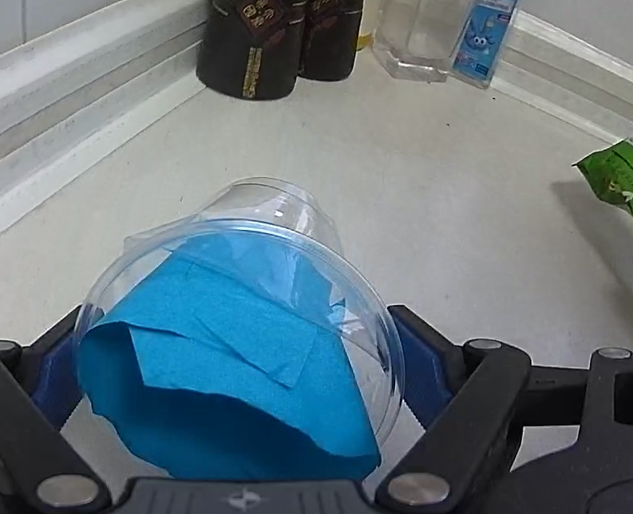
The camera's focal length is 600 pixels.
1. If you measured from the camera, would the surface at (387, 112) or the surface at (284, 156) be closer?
surface at (284, 156)
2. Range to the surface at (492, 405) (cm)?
8.3
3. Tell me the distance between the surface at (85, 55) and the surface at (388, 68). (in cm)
23.2
